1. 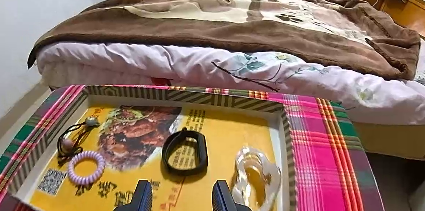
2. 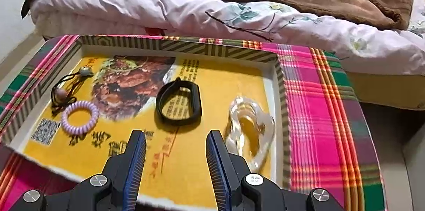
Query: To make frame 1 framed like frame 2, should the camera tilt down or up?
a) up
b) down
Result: b
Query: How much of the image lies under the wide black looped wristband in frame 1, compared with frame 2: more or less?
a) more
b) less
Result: b
